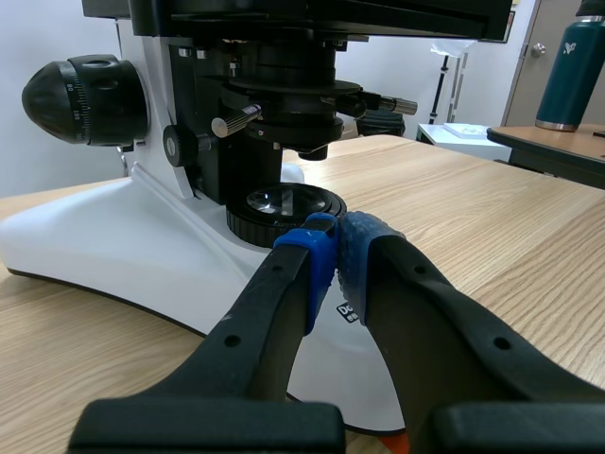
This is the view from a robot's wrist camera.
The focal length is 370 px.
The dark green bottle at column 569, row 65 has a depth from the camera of 92 centimetres.
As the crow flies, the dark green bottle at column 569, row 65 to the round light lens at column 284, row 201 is 106 centimetres.
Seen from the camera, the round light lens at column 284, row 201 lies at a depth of 20 centimetres.
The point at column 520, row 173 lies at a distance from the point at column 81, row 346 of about 61 centimetres.
